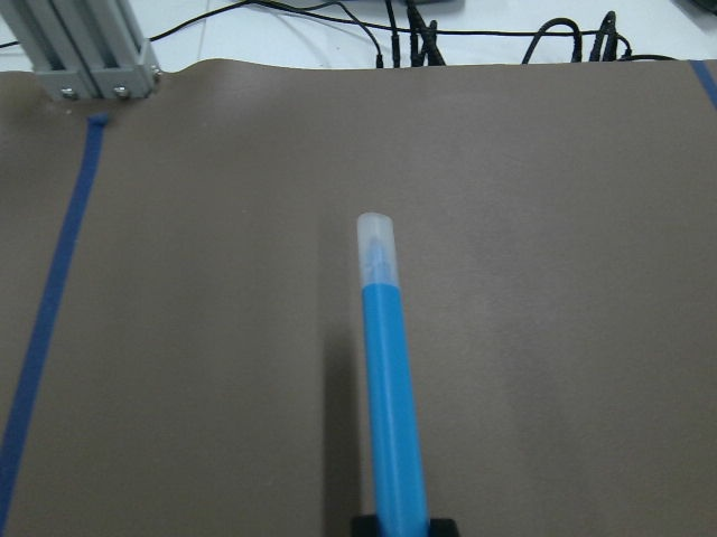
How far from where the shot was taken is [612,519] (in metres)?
0.21

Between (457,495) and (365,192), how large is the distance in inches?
6.56

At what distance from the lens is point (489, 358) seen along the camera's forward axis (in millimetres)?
247

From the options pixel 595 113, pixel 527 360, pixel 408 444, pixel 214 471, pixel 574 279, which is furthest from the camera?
pixel 595 113

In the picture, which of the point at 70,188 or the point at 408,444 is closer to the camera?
the point at 408,444

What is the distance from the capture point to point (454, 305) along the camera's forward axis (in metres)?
0.26

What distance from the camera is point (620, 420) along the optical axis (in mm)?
231

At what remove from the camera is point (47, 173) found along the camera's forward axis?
309 millimetres

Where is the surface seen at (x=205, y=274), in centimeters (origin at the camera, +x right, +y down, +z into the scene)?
(-8.1, 0.4, 27.2)

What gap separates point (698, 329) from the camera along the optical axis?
0.25m

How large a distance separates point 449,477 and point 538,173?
0.18 m

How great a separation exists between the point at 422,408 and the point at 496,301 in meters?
0.07

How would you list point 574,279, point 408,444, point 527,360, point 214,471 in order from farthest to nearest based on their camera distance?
point 574,279, point 527,360, point 214,471, point 408,444

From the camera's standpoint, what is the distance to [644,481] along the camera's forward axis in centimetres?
21.7

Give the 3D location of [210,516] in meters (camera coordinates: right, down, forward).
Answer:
(-0.061, 0.102, 0.211)

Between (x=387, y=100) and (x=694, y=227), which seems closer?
(x=694, y=227)

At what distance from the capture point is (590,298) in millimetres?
264

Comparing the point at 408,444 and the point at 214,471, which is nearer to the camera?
the point at 408,444

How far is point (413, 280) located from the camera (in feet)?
0.89

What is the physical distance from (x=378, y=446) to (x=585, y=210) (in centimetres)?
20.2

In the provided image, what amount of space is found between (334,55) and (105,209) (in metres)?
0.32

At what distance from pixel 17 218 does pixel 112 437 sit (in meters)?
0.15

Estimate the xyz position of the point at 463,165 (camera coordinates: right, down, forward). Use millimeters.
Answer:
(63, -61, 312)
